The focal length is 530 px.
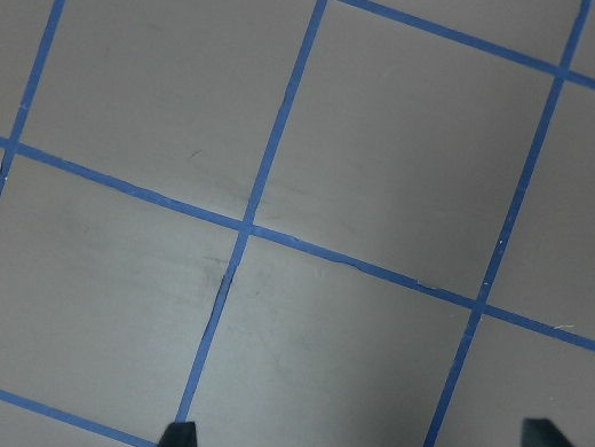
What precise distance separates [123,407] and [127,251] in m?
0.155

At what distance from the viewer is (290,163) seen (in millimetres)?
518

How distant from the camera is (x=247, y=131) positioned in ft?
1.704

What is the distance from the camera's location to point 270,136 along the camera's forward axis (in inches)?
20.42

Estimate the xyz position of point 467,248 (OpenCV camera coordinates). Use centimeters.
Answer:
(16.6, 2.4, 51.2)

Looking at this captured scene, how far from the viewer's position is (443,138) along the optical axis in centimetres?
51.2

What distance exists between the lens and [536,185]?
0.508 metres

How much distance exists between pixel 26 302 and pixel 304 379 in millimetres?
285

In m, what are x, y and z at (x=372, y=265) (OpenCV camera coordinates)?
(0.073, 0.041, 0.516)

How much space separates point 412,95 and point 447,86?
35 mm

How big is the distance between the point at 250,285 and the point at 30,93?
0.284 meters

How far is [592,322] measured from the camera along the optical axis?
0.507m

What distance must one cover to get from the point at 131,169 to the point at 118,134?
35 mm

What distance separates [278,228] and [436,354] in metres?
0.199

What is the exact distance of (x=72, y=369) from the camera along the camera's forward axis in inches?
20.82

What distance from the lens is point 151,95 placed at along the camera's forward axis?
0.523m

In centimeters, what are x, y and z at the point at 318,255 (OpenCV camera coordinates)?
(2.1, 3.1, 51.7)

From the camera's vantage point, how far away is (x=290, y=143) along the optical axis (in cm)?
51.8
